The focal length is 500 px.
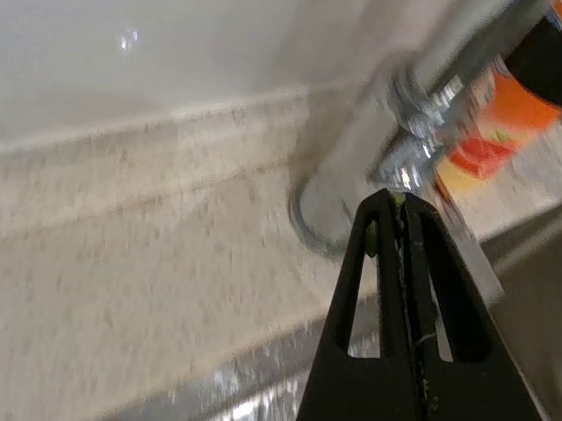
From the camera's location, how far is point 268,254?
0.273 metres

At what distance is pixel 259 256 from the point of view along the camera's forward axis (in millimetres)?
271

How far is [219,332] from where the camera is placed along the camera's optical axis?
0.250 m

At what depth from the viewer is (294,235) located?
281 mm

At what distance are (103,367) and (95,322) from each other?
0.067ft

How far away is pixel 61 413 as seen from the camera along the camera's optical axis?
21.5 centimetres

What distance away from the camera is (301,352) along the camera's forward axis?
25.9 centimetres

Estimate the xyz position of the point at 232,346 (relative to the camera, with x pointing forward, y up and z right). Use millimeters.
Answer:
(249, -68, -23)

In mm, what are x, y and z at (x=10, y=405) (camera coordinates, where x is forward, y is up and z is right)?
(212, -79, -108)

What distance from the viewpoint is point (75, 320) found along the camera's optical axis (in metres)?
0.232

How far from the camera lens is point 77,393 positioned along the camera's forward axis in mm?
220

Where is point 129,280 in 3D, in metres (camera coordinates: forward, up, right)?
(0.245, -0.033, -0.071)

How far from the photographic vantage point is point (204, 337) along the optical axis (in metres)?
0.247
